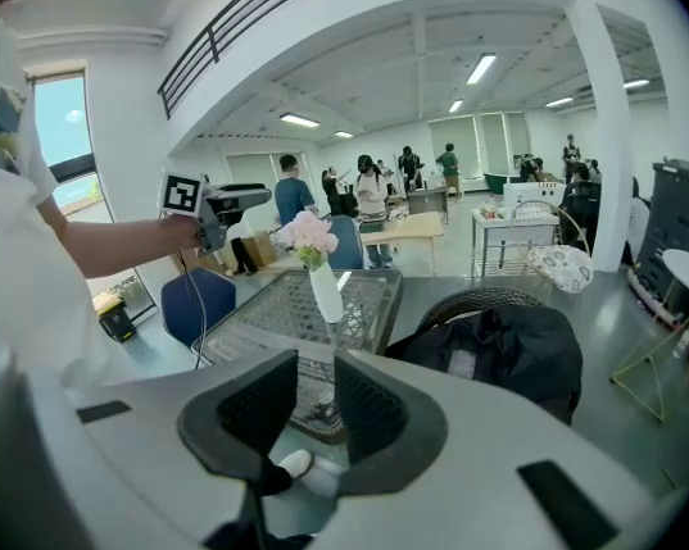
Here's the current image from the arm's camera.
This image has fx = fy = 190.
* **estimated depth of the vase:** 0.554m.
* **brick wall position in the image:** Not visible.
